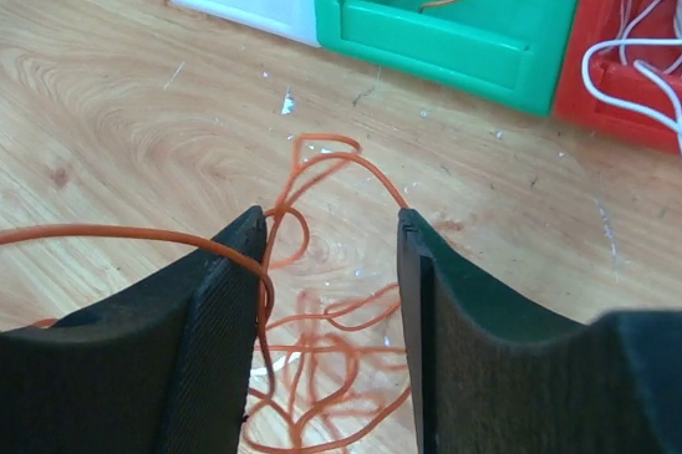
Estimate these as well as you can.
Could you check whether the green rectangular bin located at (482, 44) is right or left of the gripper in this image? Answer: right
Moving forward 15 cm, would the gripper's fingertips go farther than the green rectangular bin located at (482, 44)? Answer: Yep
